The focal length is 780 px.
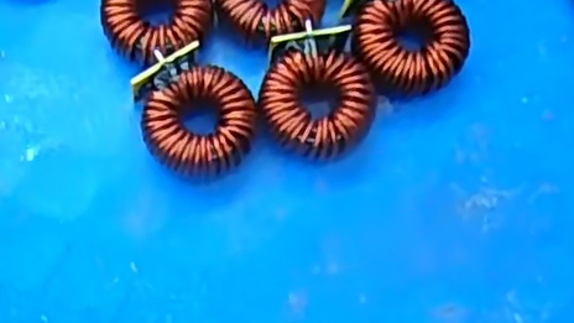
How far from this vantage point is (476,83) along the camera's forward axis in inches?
10.88

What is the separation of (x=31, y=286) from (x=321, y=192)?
0.098 metres

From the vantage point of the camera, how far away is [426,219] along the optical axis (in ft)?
0.850

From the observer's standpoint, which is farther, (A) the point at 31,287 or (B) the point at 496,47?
(B) the point at 496,47

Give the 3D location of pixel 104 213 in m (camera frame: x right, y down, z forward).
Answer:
(-0.060, 0.017, 0.250)

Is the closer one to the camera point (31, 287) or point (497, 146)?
point (31, 287)

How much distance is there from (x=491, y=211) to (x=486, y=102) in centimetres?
3.8

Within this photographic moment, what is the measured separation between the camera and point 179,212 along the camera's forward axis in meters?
0.253

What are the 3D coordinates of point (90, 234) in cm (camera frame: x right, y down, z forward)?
(-6.4, 2.4, 24.8)

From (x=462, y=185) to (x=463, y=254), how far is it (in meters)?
0.023

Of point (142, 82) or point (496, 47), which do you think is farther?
point (496, 47)

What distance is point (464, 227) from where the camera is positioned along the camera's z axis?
25.9cm

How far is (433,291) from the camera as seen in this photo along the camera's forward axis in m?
0.252

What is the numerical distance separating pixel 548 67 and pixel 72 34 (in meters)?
0.165

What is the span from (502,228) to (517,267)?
13 millimetres

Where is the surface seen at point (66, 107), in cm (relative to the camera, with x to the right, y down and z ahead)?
(-7.5, -1.9, 26.1)

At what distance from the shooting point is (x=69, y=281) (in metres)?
0.242

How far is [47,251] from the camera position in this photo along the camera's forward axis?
0.244 meters

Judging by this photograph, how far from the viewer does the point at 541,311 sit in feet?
0.826

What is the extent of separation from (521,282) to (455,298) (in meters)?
0.021

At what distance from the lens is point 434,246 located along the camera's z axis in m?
0.257
